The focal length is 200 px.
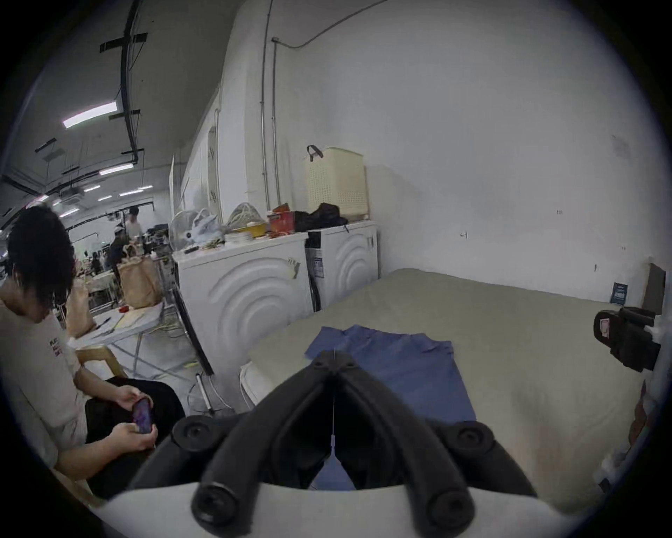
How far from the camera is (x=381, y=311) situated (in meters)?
0.80

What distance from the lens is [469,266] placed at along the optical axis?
108.5 cm

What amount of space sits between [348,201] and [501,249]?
3.304 feet

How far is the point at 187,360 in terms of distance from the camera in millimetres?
1199

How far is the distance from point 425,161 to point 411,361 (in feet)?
3.92

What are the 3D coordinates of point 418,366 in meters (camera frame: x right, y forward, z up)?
(0.223, 0.470, -0.264)

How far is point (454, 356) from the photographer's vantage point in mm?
480

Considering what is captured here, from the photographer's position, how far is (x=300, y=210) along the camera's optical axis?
5.735 feet

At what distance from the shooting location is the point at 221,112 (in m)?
1.60

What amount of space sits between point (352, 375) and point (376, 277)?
135.7 centimetres

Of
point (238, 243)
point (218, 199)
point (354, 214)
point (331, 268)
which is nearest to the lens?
point (238, 243)

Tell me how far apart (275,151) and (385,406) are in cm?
196.6

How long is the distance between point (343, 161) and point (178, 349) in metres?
2.05

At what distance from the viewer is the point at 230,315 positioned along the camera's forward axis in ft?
2.15

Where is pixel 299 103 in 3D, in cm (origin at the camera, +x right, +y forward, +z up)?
(-39.1, 158.0, 175.4)

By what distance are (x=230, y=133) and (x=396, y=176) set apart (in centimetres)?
167.5

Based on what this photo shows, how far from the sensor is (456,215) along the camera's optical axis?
3.486ft

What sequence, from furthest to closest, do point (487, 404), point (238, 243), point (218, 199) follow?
point (218, 199), point (238, 243), point (487, 404)

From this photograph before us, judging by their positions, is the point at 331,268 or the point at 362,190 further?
the point at 362,190

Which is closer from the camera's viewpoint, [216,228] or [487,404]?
[487,404]

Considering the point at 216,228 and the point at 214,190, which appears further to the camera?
the point at 214,190

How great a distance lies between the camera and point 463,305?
0.75 m

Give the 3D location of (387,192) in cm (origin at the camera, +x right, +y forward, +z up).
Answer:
(36.9, 133.9, 56.2)
